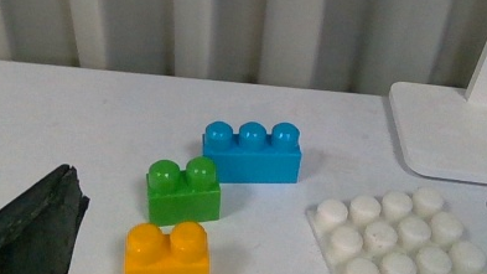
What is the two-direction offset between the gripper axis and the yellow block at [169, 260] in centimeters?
left 5.8 cm / down 23.0 cm
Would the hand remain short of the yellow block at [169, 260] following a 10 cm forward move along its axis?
yes
